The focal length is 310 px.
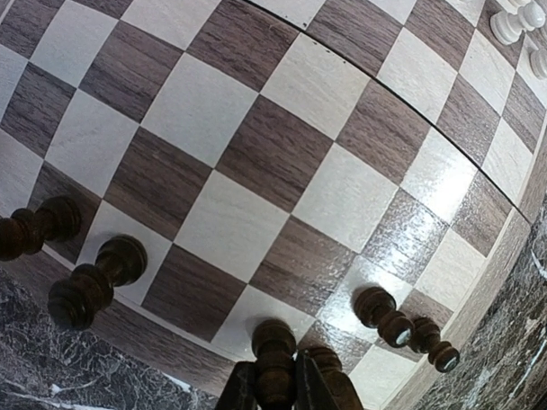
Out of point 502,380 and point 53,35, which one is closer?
point 53,35

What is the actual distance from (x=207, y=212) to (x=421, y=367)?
0.123m

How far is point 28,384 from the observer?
13.1 centimetres

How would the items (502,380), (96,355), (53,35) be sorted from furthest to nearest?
(502,380) → (96,355) → (53,35)

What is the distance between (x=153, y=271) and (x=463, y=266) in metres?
0.129

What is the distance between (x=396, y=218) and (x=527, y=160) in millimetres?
84

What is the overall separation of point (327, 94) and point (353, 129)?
0.015m

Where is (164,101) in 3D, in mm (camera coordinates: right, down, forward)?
(-37, -36, 97)

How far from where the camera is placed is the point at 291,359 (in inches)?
3.35

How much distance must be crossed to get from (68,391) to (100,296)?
0.136 metres

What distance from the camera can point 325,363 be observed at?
0.355ft

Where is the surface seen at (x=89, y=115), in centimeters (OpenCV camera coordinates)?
(-6.6, -3.3, 9.5)

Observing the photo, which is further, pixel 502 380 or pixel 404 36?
pixel 502 380

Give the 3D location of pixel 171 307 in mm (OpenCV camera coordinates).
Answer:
(-38, 38, 108)

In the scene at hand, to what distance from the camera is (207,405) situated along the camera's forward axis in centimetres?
14.3

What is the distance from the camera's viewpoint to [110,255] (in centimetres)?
8.8

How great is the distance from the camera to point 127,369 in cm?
13.5

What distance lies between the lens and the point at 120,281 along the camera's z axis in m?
0.087

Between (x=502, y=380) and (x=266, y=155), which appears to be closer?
(x=266, y=155)

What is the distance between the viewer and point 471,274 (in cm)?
11.9

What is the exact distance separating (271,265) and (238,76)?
2.64 inches

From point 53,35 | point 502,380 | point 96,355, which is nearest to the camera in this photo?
point 53,35

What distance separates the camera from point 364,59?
0.102 meters
